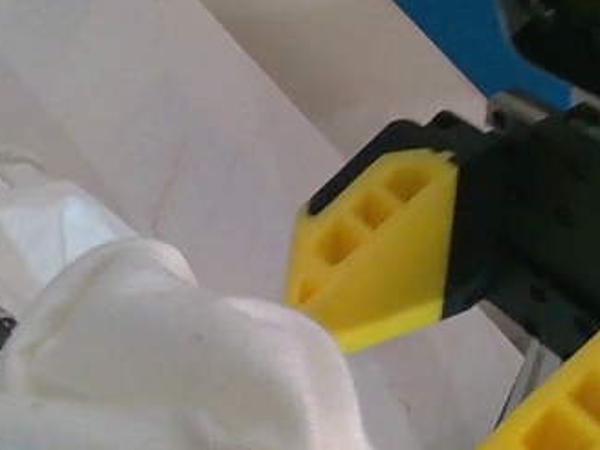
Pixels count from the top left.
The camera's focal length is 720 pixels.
Prompt: What is the distance between point (52, 147) and the t-shirt at pixel (180, 375), measured point to point? Roughly is fine. Reply in plain English.
Response: As the crow flies, point (52, 147) to the t-shirt at pixel (180, 375) is 16 inches.

Prompt: What is the distance between point (505, 265) and point (388, 208), measured point to point? Roughly is fine. Reply in plain English.
Response: As the crow flies, point (505, 265) to point (388, 208) is 2 inches.

Prompt: What is the distance between point (588, 377) and point (199, 175), measured point to point? Roughly is fine. Reply in plain English.
Response: As the crow flies, point (588, 377) to point (199, 175) is 17 inches.

